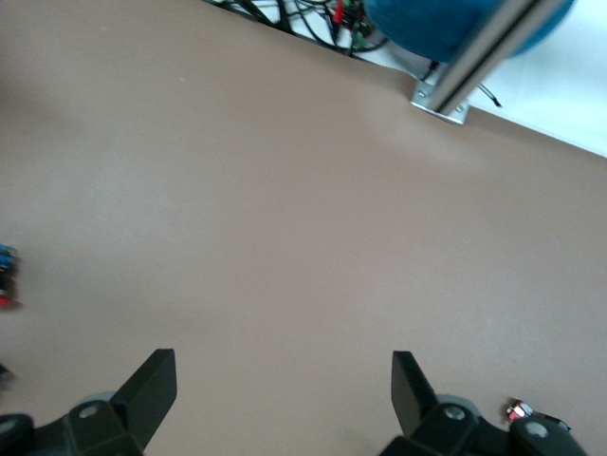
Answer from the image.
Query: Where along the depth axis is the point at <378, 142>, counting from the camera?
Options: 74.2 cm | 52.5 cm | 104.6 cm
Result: 52.5 cm
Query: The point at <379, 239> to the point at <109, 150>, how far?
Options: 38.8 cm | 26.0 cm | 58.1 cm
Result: 38.8 cm
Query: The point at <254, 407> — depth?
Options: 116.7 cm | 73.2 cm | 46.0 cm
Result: 46.0 cm
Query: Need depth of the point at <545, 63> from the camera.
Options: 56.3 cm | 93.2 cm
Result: 56.3 cm
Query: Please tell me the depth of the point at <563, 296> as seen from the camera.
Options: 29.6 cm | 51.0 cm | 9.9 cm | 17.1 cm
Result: 51.0 cm
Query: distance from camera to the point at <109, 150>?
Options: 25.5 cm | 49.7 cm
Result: 49.7 cm
